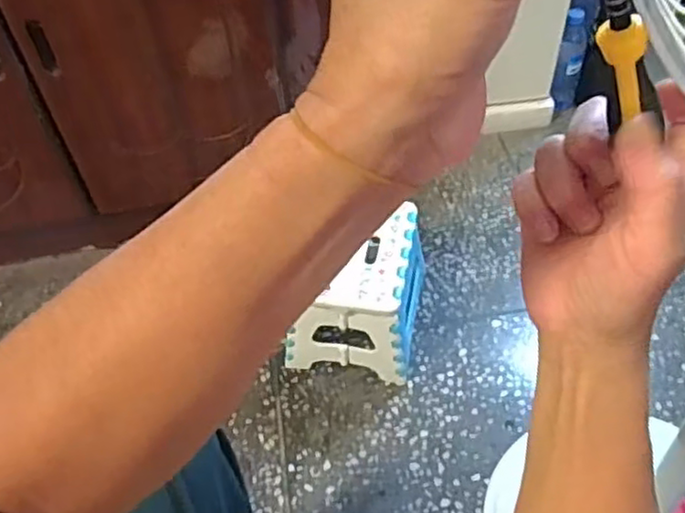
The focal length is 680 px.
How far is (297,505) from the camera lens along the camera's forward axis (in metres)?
0.89

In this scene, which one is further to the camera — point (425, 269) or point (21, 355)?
point (425, 269)

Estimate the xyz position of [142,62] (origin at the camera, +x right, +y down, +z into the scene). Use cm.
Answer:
(-26.8, -26.1, 92.0)

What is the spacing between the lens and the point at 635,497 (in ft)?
0.99

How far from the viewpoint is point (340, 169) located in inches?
8.04

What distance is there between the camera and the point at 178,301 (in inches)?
8.44

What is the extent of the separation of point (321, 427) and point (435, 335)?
0.744 feet

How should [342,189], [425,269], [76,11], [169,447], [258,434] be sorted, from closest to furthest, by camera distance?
[342,189] < [169,447] < [76,11] < [258,434] < [425,269]

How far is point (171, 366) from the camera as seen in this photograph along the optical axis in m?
0.22

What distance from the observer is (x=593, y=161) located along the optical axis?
0.970 feet

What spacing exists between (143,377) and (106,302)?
0.03 m

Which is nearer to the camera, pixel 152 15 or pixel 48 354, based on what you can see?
pixel 48 354

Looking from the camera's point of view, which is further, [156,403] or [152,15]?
[152,15]

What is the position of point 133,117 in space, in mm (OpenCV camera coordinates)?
(-296, -198, 972)

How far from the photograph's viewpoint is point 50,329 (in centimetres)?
22.4

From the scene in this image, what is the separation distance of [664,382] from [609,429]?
775mm

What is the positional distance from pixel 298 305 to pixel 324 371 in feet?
2.61

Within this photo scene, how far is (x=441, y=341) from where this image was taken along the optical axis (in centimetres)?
104.0

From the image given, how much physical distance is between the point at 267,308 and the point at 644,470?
0.635 feet

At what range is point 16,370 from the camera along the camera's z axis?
0.22 metres

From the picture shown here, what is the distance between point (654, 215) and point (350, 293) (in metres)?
0.66

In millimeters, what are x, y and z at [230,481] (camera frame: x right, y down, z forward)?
(-89, 178, 542)

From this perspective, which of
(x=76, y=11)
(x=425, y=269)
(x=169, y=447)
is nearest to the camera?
(x=169, y=447)
